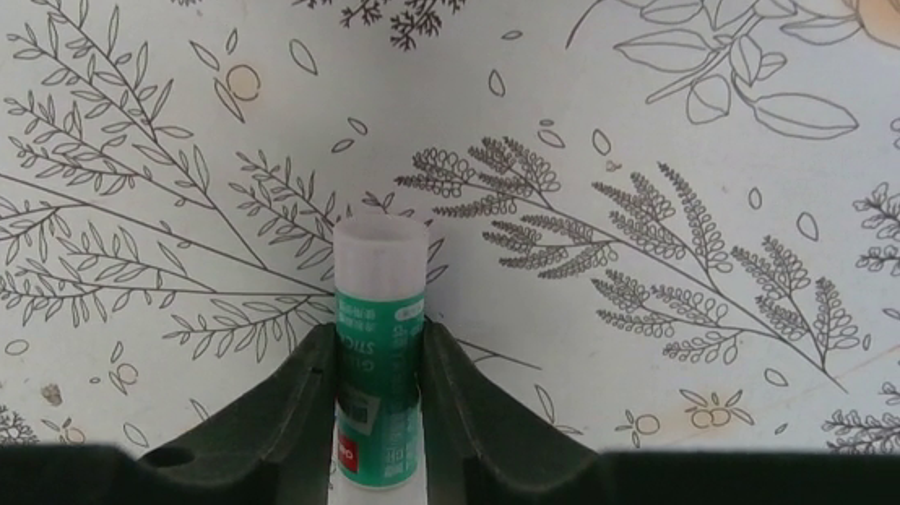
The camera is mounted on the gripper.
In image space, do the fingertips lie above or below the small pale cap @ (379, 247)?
below

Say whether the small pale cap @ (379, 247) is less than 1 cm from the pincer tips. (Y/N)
N

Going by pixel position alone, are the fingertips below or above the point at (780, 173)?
below

